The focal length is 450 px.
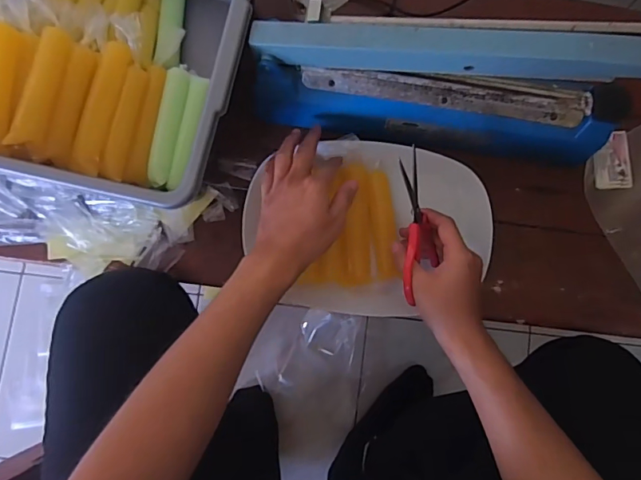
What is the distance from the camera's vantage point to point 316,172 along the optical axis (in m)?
0.47

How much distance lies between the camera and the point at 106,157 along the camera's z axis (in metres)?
0.49

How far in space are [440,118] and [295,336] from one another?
47.6cm

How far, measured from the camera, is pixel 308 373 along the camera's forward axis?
0.81 m

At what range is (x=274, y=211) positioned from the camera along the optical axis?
43.8 centimetres

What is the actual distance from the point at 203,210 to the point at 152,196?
12.2 cm

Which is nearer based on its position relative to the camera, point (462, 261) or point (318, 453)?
point (462, 261)

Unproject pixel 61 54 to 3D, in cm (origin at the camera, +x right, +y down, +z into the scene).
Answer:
(-25.5, -18.4, 46.8)

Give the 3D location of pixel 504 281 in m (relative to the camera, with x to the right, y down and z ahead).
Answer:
(0.222, 0.049, 0.530)

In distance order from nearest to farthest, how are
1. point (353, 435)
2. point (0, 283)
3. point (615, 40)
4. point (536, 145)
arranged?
point (615, 40) < point (536, 145) < point (353, 435) < point (0, 283)

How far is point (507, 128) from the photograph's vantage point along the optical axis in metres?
0.49

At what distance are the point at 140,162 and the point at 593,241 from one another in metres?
0.53

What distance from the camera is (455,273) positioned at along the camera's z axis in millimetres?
419

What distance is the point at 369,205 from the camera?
1.703 feet

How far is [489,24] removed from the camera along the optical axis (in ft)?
1.35

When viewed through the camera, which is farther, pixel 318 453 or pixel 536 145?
pixel 318 453

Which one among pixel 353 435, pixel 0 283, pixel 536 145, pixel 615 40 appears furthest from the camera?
pixel 0 283

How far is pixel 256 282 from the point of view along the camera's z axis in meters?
0.40

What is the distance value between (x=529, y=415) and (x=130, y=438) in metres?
0.33

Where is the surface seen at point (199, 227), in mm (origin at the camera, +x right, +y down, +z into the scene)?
(-138, -14, 539)

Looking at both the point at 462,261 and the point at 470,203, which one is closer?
the point at 462,261

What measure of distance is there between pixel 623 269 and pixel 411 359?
38.5cm

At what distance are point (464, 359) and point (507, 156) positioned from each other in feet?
0.81
